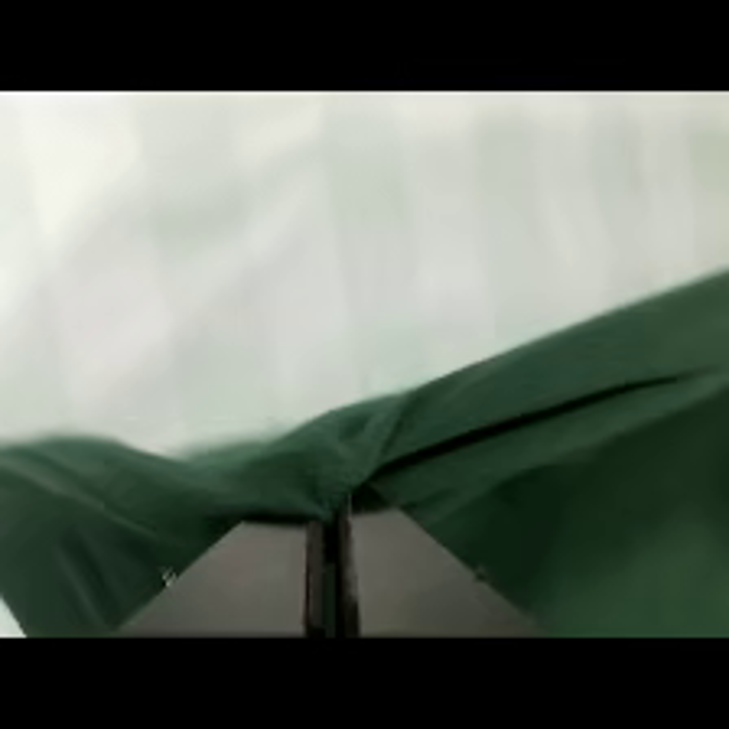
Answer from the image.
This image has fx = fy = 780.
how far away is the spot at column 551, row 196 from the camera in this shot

38.6 cm

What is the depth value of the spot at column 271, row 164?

31.3 cm

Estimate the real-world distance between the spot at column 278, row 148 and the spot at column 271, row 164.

0.8 cm

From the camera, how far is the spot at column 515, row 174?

37.5 cm

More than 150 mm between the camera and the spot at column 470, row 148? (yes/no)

yes

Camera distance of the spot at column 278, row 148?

31.5 cm

